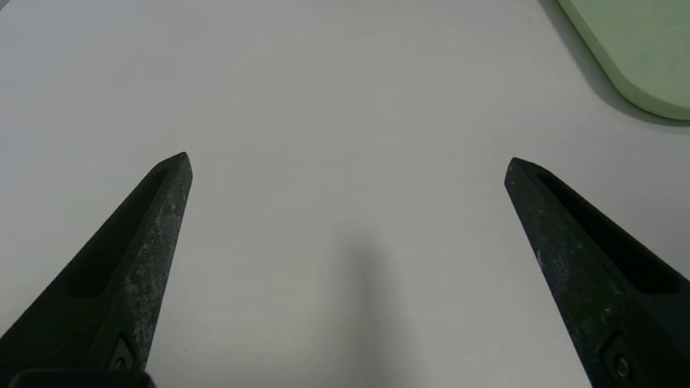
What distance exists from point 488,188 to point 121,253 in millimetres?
178

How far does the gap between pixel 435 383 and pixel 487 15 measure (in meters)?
0.260

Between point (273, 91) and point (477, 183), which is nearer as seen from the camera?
point (477, 183)

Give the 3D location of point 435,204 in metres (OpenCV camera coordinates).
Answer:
(0.043, 0.005, 0.207)

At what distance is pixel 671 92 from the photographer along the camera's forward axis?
0.265 meters

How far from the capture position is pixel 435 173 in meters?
0.219

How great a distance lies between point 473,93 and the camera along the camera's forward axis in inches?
10.18

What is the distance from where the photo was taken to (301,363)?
16.0cm

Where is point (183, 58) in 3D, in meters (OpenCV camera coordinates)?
(-0.106, -0.089, 0.268)

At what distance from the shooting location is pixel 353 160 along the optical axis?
0.222 m

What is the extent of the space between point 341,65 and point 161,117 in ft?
0.378

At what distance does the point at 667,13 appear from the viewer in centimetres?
31.8

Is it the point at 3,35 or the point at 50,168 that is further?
the point at 3,35

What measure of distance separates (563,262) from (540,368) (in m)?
0.086

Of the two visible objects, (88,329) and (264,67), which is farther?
(264,67)

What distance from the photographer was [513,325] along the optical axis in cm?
17.4

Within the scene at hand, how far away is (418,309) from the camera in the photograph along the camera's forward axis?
0.176 meters

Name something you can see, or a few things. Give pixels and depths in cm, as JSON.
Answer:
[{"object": "green tray", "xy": [651, 26], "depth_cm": 30.6}]
